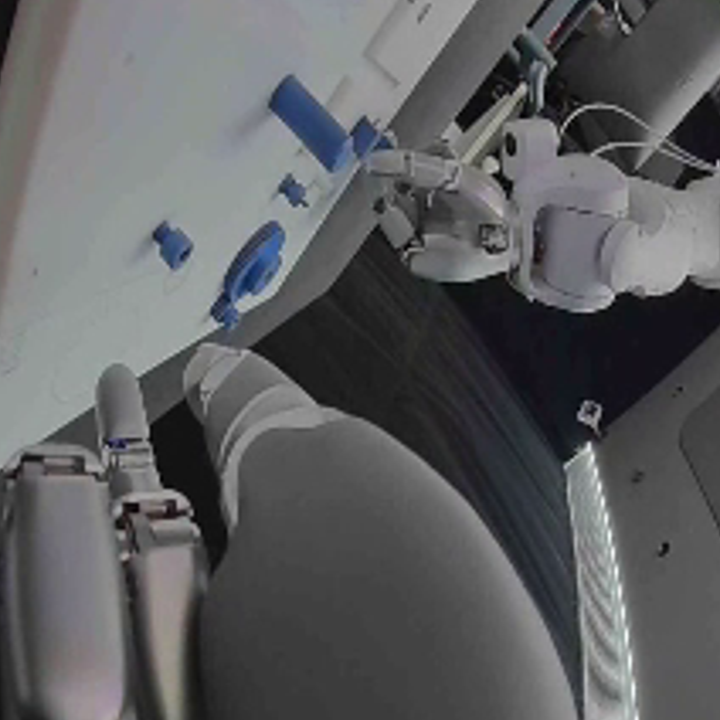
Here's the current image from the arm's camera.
range the surface at column 117, row 185 to the surface at column 202, row 56 (centimeters):
4.3
distance the surface at column 497, row 45 to the surface at column 453, row 76 (centimeters):
14.0
range to the surface at column 219, row 263 (centimeters):
30.0
distance between the surface at column 219, row 263 and the surface at column 215, row 290 (centimeters):
3.2
the surface at column 466, row 76 distance to camera (centimeters):
59.1
camera range gap the surface at column 453, row 76 over the surface at column 117, row 185 (centimeters):
40.1
